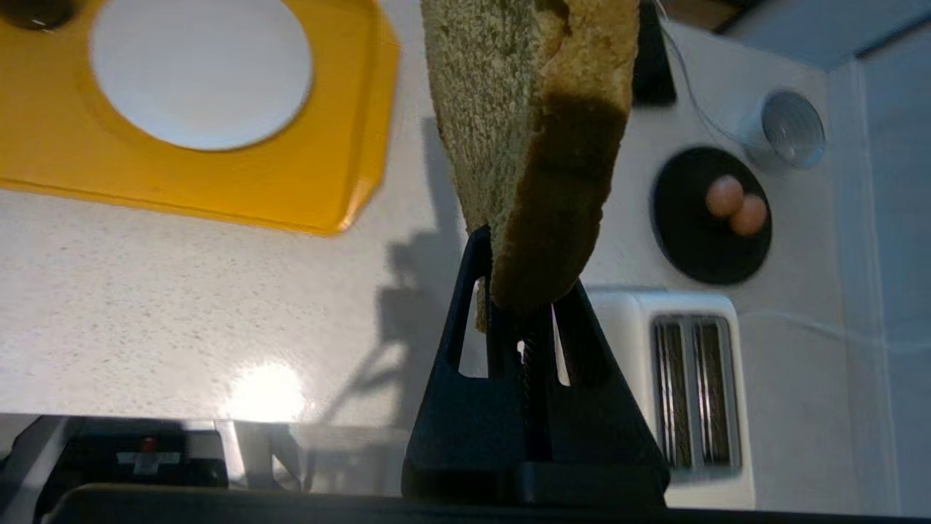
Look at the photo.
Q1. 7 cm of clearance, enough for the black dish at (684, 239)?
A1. No

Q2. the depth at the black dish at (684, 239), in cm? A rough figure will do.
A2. 59

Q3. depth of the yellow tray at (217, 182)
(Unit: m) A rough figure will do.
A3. 0.47

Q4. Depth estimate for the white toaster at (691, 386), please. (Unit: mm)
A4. 423

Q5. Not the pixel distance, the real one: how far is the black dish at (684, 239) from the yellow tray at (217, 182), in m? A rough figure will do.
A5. 0.55

